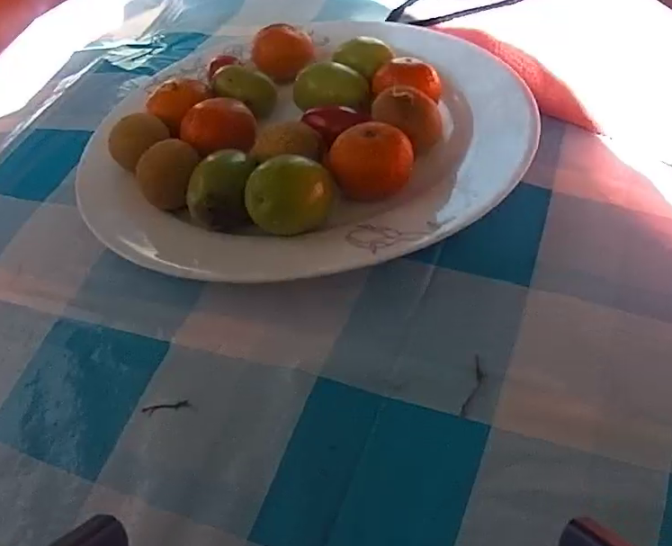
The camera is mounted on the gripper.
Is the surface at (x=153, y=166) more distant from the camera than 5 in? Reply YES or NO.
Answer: YES
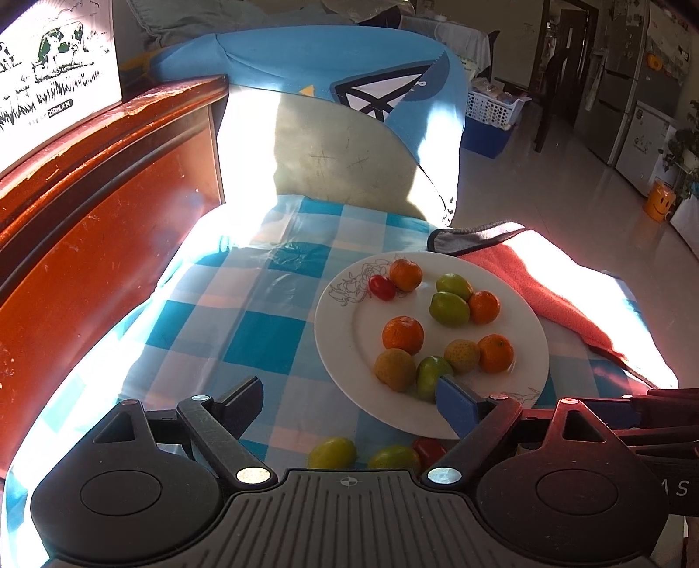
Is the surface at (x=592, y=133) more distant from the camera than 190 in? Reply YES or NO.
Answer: NO
